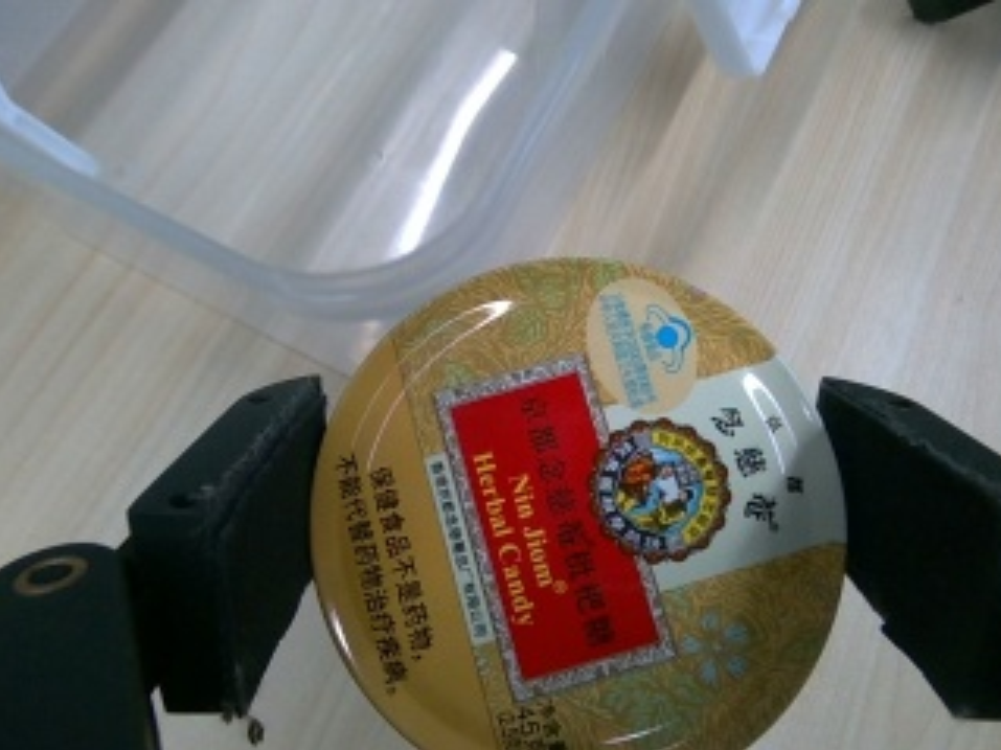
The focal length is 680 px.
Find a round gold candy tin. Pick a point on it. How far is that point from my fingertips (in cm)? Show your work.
Where the fingertips would meet: pixel (570, 415), depth ≈ 11.2 cm
Round gold candy tin: pixel (578, 522), depth ≈ 8.2 cm
Forward = object depth - fingertip depth = 8.2 - 11.2 = -3.0 cm
Right of the fingertips ≈ -0.2 cm
Down from the fingertips ≈ 1.1 cm
Straight-line distance = √(forward² + right² + down²) = √((-3.0)² + (-0.2)² + 1.1²) = 3.2 cm
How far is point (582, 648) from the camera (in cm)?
8.0
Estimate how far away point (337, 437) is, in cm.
8.5
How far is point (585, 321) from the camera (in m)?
0.086
